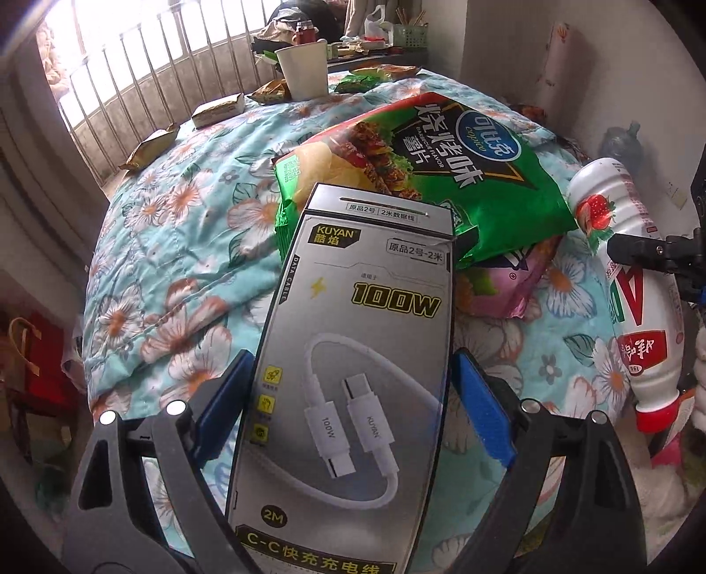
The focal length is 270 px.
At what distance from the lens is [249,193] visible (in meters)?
0.197

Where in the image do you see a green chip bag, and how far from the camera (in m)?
(437, 164), 0.172 m

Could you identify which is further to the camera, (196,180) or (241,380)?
(196,180)

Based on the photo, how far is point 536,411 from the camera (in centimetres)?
6.4

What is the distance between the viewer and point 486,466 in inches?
3.98

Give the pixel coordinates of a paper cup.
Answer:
(302, 69)

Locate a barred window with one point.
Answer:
[141,58]

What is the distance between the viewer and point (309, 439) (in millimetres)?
85

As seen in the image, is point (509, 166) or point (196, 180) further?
point (196, 180)

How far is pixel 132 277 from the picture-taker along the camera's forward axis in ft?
0.552

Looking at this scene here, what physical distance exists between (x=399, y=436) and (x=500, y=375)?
7.7cm

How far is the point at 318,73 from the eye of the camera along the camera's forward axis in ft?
0.938

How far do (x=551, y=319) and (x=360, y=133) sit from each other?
18.6 centimetres

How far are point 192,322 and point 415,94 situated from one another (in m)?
0.357

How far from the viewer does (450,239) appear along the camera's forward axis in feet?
0.422

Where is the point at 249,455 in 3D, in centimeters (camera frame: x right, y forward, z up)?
(-4.0, 8.3, -6.7)

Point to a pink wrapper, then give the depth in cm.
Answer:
(508, 287), 14.3 cm

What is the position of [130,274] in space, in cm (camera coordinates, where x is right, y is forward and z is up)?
(-18.8, 17.0, 0.6)

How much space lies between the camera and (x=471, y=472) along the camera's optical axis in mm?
101

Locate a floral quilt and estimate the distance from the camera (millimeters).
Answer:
(177, 247), 179 millimeters

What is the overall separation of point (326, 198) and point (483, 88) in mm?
1582

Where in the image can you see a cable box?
[353, 353]

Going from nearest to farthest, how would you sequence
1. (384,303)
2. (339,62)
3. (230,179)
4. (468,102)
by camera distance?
(384,303) → (230,179) → (468,102) → (339,62)
